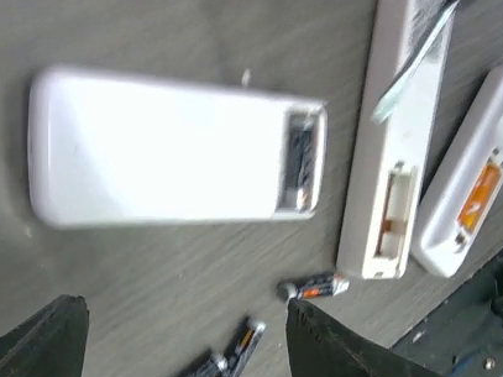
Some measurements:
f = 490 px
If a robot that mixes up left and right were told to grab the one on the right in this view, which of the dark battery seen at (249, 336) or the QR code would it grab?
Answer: the dark battery
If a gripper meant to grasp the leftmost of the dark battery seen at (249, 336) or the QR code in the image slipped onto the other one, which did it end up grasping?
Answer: the QR code
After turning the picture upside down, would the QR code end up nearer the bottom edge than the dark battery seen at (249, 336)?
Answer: yes
